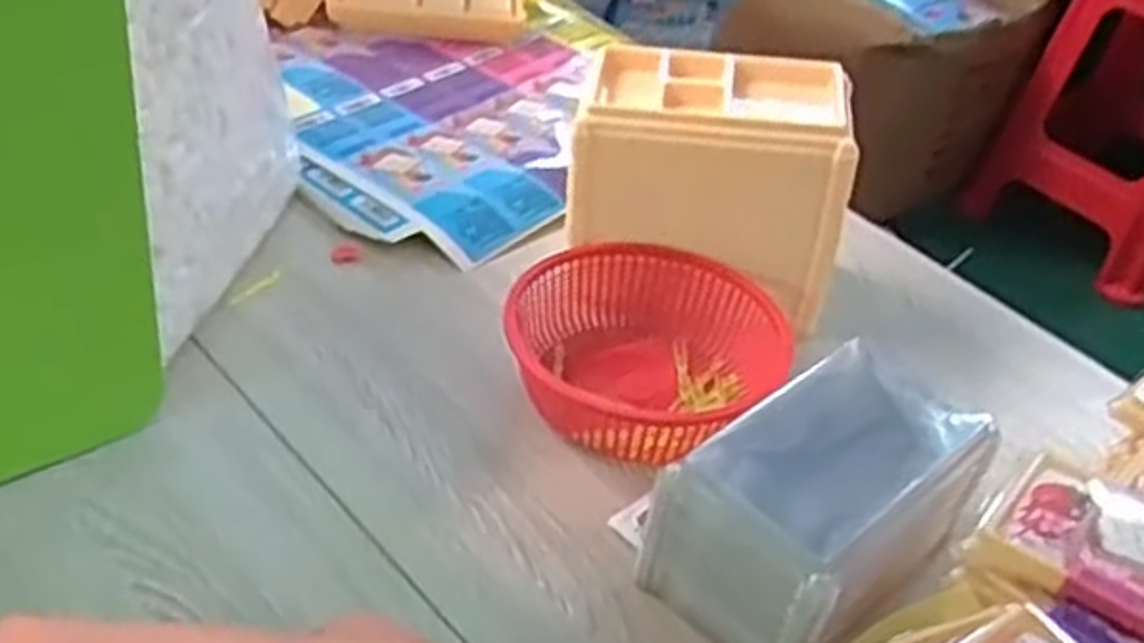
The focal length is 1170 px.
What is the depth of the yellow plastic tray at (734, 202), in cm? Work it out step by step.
Edge pixels: (799, 58), (799, 338)
True span ≈ 14.8 cm
Apparent span = 338 - 58 = 280 px
Distance = focal length · true span / apparent span = 1170 · 14.8 / 280 = 61.8 cm
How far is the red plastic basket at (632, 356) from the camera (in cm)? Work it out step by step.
Edge pixels: (507, 346), (795, 346)
True span ≈ 13.9 cm
Apparent span = 795 - 507 = 288 px
Distance = focal length · true span / apparent span = 1170 · 13.9 / 288 = 56.5 cm
